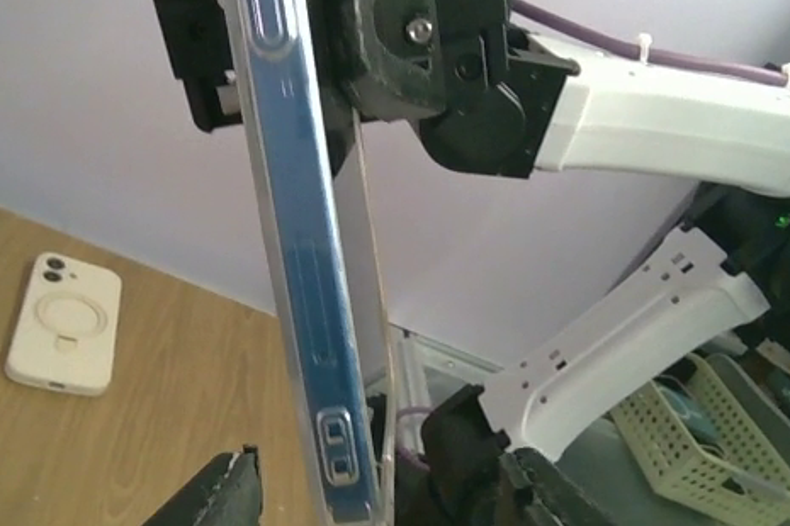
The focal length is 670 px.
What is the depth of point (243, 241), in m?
0.749
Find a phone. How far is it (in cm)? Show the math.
Position in the image: (62, 350)
Opposite edges: (20, 313), (113, 338)
Size in pixels = √((113 - 20)² + (338 - 313)²) = 96 px
Actual size ≈ 7.4 cm
Depth = focal length · actual size / size in pixels = 670 · 7.4 / 96 = 51.6 cm
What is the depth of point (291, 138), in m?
0.090
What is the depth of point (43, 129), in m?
0.665
